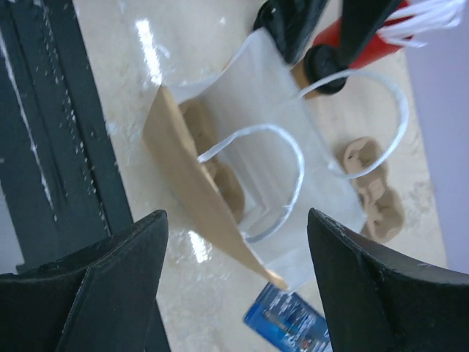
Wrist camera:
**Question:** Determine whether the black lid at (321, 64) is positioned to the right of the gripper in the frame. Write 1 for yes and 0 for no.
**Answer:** 1

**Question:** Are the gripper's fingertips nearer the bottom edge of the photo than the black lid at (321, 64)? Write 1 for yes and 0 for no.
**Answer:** 1.

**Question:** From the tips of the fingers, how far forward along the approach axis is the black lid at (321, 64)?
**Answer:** Around 372 mm forward.

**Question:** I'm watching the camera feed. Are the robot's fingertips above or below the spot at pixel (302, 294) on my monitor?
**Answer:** In the 2D image, the robot's fingertips are above the spot at pixel (302, 294).

